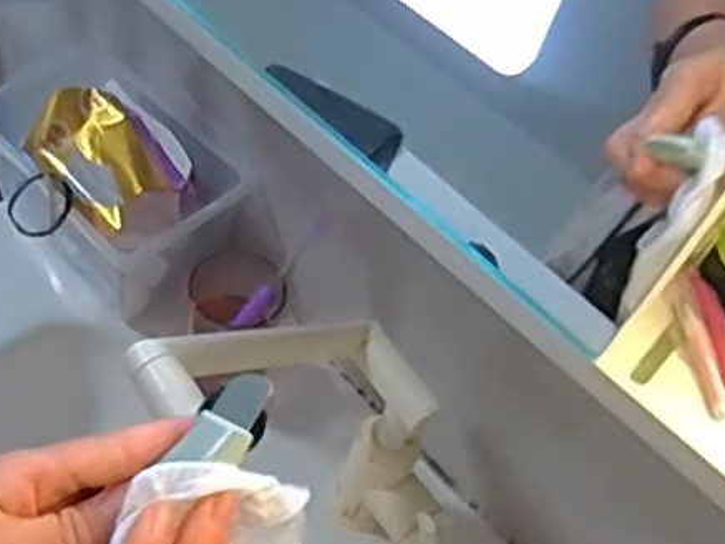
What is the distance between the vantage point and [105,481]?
32.7 centimetres

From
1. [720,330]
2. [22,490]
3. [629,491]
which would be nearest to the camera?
[22,490]

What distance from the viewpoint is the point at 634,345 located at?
0.404m

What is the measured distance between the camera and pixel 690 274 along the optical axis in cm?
42.6

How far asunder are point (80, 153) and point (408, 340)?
289mm

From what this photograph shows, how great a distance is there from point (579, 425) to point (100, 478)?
0.458 m

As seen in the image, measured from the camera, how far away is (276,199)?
0.748 metres

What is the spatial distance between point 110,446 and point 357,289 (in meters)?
0.426

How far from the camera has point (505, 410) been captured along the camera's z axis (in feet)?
2.400

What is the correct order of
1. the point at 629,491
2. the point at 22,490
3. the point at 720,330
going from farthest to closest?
1. the point at 629,491
2. the point at 720,330
3. the point at 22,490

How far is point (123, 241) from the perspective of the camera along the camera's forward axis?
0.693m

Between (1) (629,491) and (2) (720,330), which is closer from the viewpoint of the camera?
(2) (720,330)

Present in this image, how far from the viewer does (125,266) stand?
679mm

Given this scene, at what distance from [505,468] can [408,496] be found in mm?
110

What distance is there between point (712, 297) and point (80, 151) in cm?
47.6

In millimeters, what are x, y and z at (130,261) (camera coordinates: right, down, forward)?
(-168, -8, 681)

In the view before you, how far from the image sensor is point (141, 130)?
0.725 metres

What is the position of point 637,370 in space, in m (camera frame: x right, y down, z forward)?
(0.103, 0.039, 0.396)

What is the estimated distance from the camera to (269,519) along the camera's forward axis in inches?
13.36

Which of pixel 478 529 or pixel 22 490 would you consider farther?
pixel 478 529

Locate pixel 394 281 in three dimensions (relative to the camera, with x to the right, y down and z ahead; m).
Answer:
(0.021, 0.007, 0.736)

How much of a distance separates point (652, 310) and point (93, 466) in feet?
0.776
